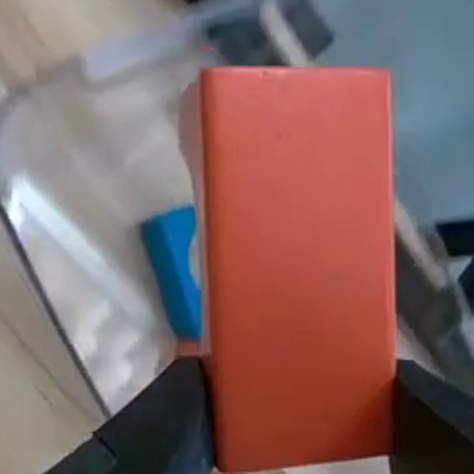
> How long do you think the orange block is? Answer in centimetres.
Approx. 5.8 centimetres.
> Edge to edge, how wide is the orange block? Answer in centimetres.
Approx. 2.9 centimetres.
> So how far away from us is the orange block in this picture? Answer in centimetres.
Approx. 9.1 centimetres.
